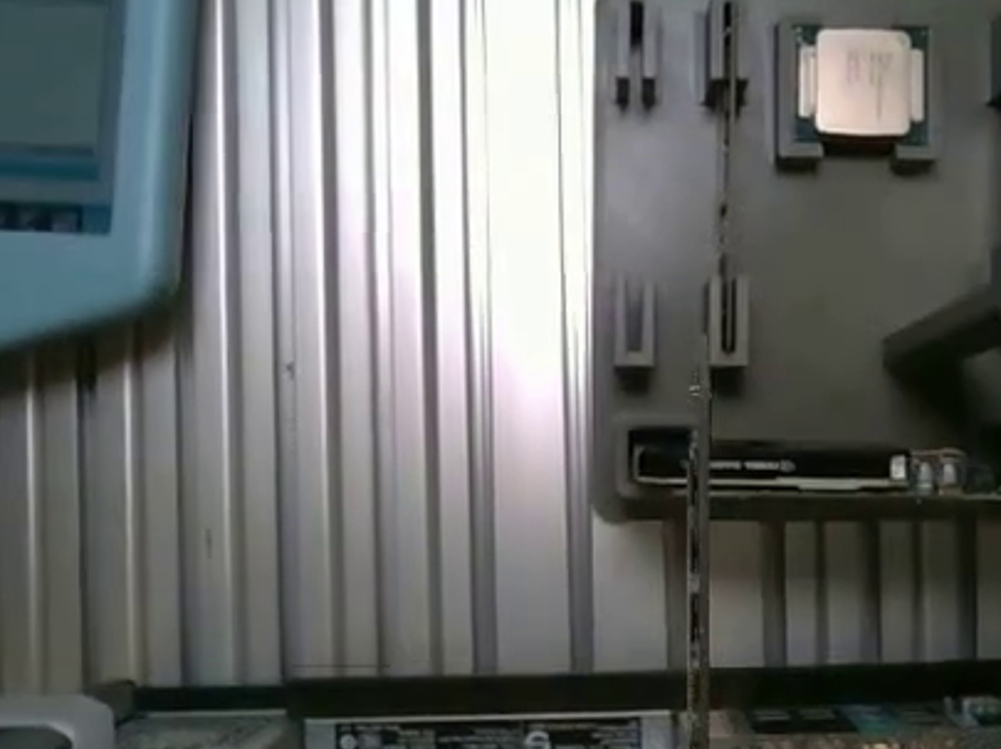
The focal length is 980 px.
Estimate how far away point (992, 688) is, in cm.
38.2
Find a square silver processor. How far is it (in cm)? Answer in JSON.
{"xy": [861, 75], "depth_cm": 38.0}
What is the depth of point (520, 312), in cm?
39.7
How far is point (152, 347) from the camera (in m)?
0.393
